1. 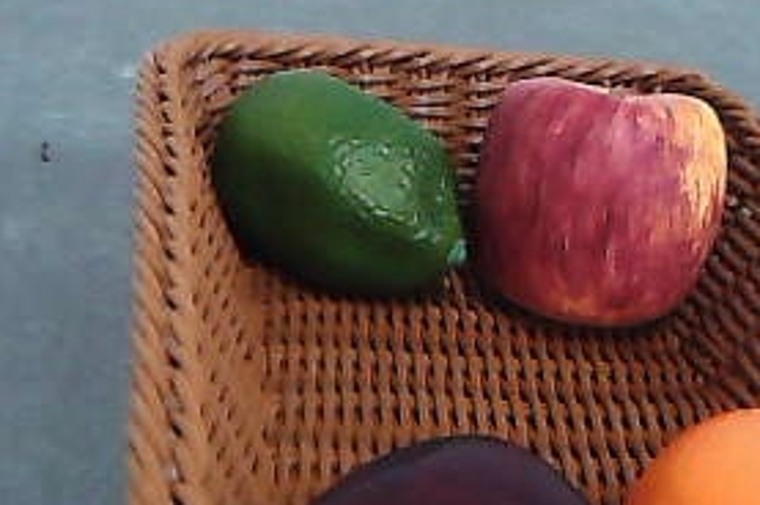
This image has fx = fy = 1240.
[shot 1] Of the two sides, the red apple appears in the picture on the right.
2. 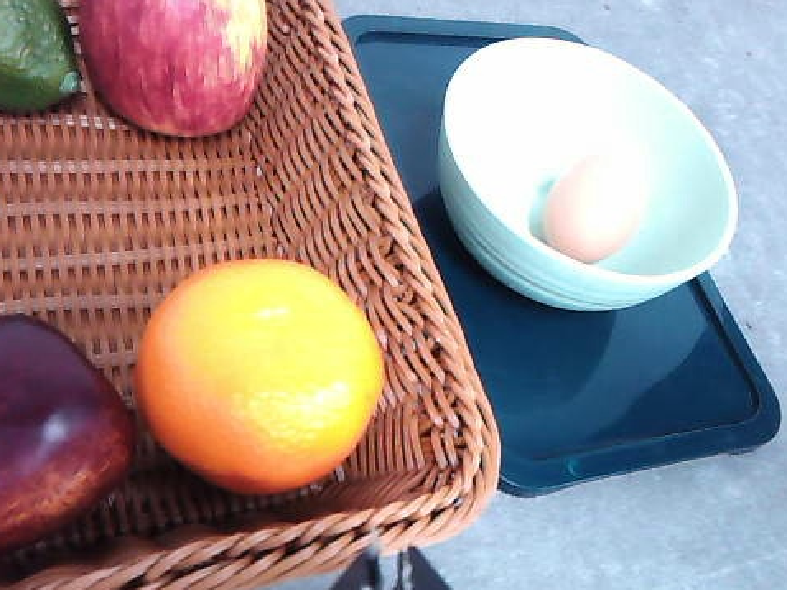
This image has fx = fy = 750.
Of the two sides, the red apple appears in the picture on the left.
